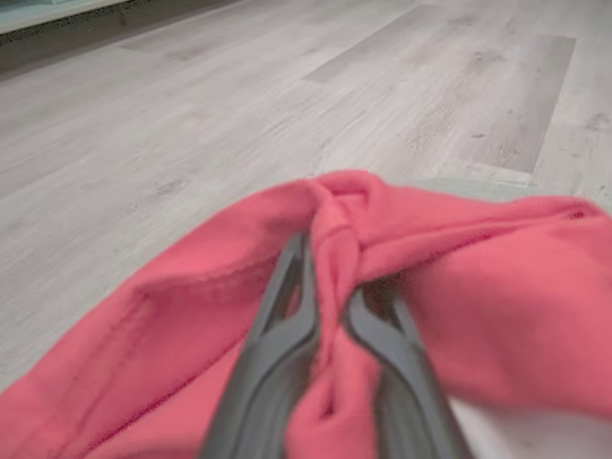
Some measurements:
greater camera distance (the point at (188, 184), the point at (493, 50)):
point at (493, 50)
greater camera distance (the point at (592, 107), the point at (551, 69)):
point at (551, 69)
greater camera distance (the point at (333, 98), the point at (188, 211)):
point at (333, 98)
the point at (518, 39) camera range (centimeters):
206
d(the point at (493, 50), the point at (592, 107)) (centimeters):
56
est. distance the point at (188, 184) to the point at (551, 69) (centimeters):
129
